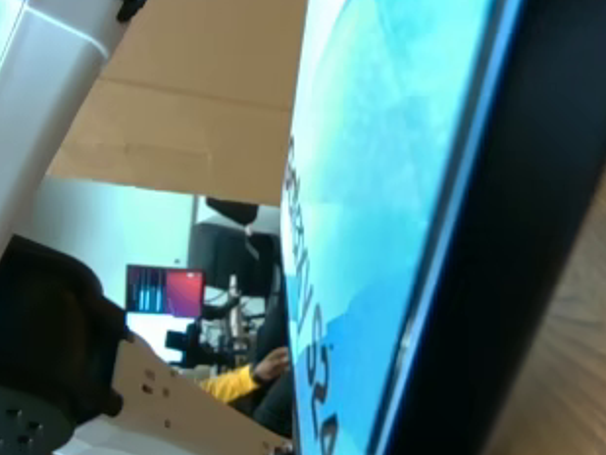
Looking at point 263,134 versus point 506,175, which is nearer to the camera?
point 506,175

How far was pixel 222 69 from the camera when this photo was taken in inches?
37.20

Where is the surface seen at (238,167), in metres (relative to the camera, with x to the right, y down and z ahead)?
(-0.097, -0.091, 0.993)

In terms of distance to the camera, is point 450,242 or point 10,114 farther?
point 10,114

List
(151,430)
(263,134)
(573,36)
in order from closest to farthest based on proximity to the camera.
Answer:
(573,36) < (151,430) < (263,134)

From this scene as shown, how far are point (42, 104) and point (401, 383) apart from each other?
197 millimetres

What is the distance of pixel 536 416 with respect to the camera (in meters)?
0.434

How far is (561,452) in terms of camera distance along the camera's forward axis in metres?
0.401

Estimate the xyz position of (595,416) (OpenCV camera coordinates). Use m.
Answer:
(0.178, 0.115, 0.372)

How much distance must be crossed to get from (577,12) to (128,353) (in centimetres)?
34.4

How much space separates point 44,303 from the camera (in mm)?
312

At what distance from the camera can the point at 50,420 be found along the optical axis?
0.957 feet

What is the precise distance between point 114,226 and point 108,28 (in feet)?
12.986

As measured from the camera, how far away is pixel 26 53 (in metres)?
0.201

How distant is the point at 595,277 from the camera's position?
1.277ft

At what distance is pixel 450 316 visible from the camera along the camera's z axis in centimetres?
4.2

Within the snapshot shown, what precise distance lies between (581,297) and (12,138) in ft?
1.113

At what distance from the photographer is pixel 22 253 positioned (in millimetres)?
316

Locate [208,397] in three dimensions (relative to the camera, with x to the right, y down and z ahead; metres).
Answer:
(-0.057, 0.104, 0.387)

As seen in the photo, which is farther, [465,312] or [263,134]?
[263,134]

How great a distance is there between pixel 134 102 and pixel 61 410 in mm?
736

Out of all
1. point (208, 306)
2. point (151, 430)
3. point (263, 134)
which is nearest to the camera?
point (151, 430)

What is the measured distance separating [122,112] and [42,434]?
2.416ft
